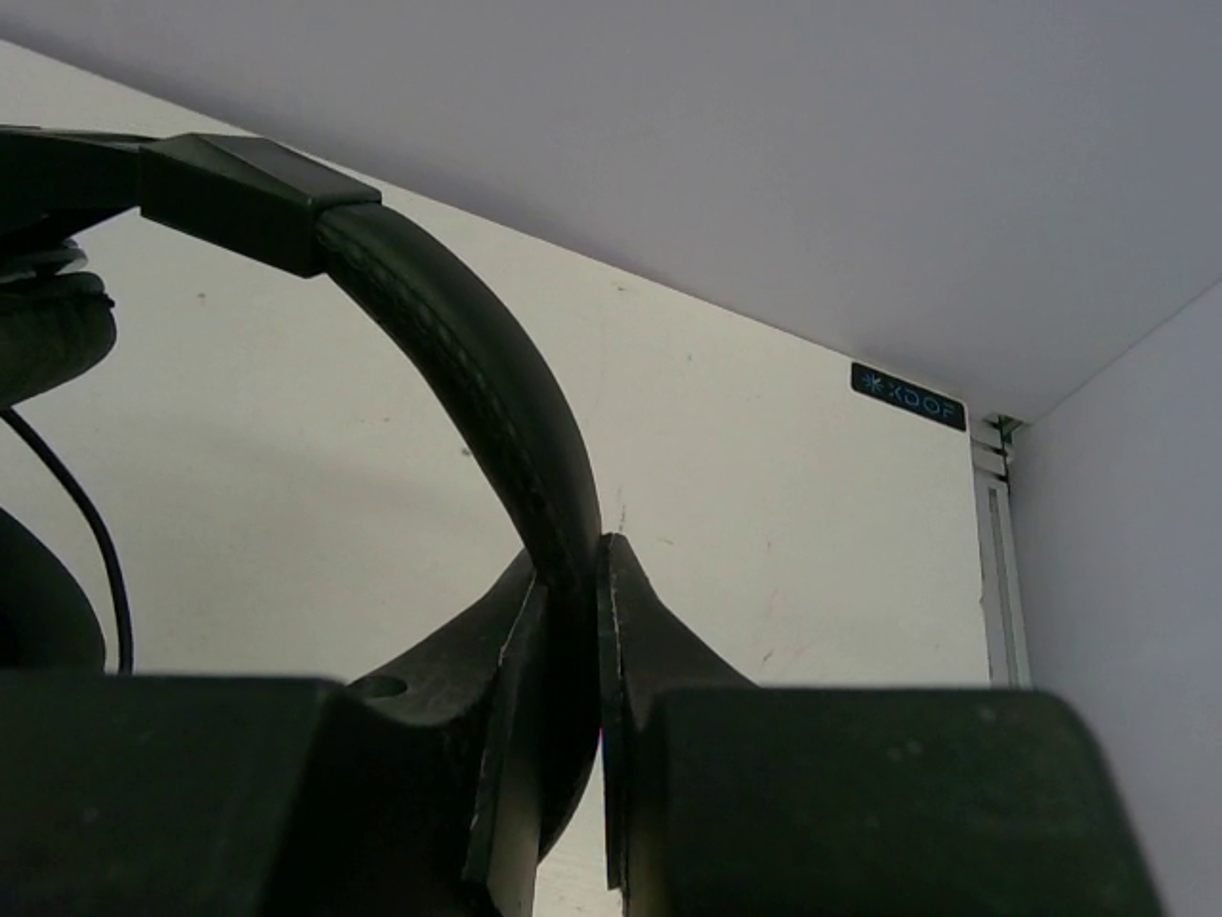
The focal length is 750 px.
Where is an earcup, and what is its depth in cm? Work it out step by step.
Pixel: (39, 335)
Edges: (58, 276), (58, 386)
Apparent size = 386 - 276 = 110 px
Physical size ≈ 1.8 cm
Distance from the camera = focal length · physical size / apparent size = 750 · 1.8 / 110 = 12.3 cm
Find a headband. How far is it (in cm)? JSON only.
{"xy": [459, 325], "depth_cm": 10.4}
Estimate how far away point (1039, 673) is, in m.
0.551
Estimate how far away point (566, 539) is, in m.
0.111
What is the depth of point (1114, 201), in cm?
49.5
